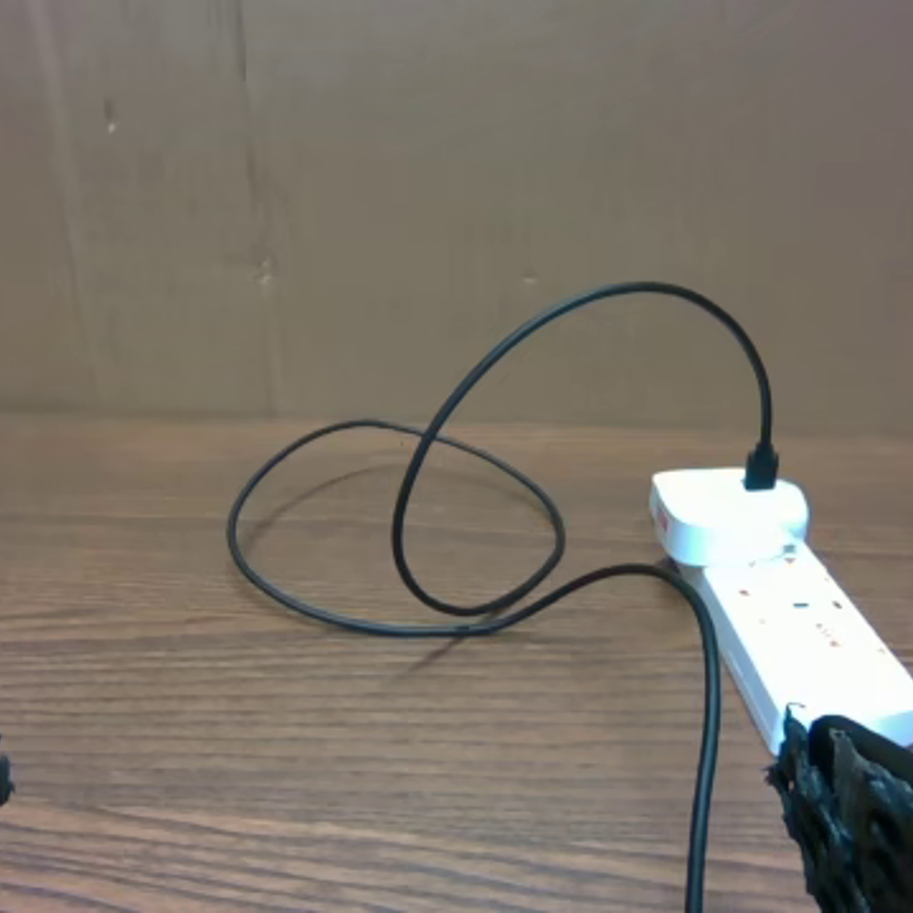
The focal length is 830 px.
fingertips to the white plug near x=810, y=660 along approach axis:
20.7 cm
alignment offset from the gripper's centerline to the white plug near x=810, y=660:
right 17.1 cm, down 15.1 cm
